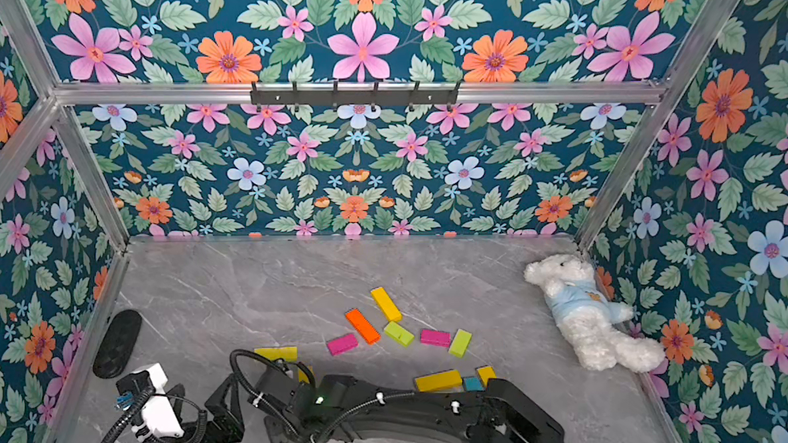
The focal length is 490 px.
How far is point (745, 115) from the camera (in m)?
0.793
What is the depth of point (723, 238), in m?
0.843
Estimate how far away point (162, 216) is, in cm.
121.2
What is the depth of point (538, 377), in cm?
98.7
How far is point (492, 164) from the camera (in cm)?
110.7
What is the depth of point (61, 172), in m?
1.020
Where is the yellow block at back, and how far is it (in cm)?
(384, 301), 109.5 cm
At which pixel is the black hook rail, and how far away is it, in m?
(376, 96), 0.935 m
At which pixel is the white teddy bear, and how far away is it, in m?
(574, 294), 0.992 m
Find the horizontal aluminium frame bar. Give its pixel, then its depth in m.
(61, 93), 0.947 m
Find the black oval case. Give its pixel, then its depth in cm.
(119, 339), 100.8 cm
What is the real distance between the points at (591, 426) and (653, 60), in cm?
70.2
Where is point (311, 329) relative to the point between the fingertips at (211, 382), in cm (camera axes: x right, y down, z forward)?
12.5, -3.8, 38.1
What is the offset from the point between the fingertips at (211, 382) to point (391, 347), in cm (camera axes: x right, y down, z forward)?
29.6, -0.2, 34.8
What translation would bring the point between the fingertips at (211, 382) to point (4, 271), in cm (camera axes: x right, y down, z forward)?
-40.5, -15.9, 17.3
